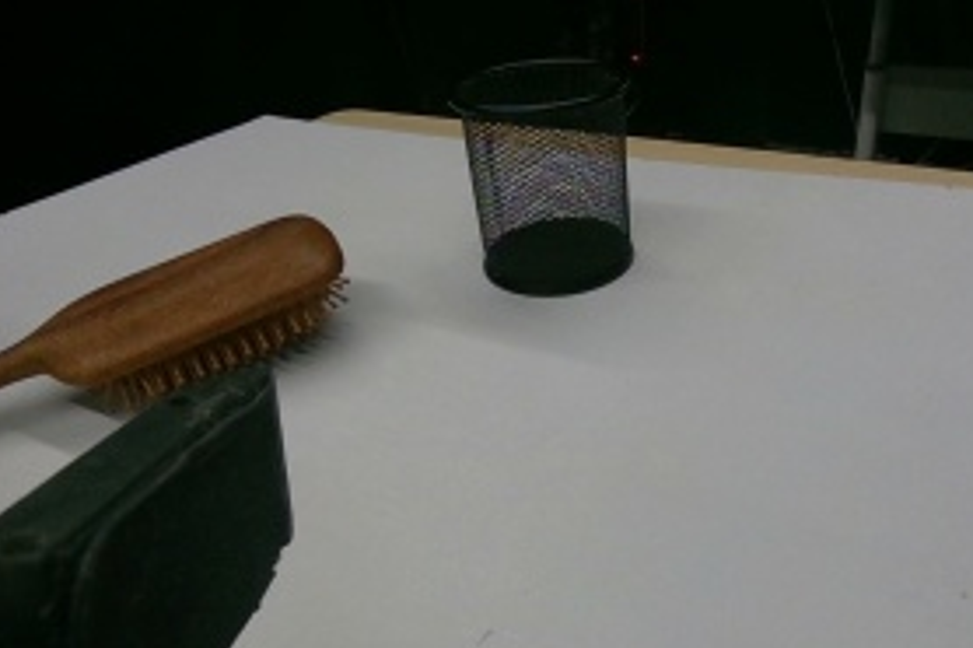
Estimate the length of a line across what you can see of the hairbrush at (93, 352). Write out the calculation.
Real span ≈ 4.9 cm
Edge pixels: (75, 304), (115, 408)
Apparent span = √((115 - 75)² + (408 - 304)²) = 111 px
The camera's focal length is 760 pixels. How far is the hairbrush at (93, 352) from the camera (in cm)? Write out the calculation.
Distance from the camera = focal length · real span / apparent span = 760 · 4.9 / 111 = 33.5 cm
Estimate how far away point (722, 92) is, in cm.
185.3
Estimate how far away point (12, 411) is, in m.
0.338
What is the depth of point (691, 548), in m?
0.245
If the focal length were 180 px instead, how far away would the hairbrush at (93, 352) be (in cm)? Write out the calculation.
Distance from the camera = focal length · real span / apparent span = 180 · 4.9 / 111 = 7.9 cm
